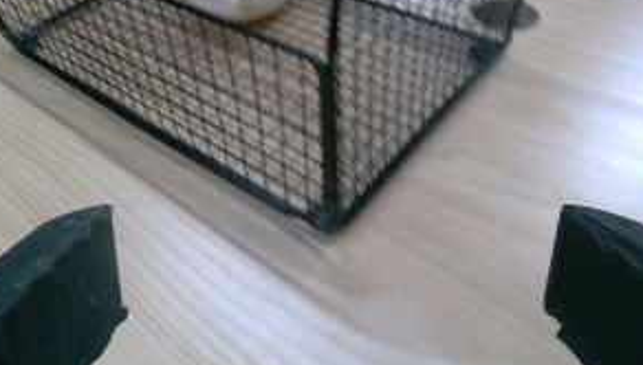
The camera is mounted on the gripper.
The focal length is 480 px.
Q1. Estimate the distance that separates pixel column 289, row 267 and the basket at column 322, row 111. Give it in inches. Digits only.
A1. 3.4

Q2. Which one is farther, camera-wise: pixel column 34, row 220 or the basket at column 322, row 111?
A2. pixel column 34, row 220

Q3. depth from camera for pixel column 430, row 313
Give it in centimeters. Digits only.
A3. 21.2

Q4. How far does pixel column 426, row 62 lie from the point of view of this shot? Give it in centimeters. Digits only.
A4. 33.2

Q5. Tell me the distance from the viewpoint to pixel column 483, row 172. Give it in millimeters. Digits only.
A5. 267

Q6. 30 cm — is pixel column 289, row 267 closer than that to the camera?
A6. yep

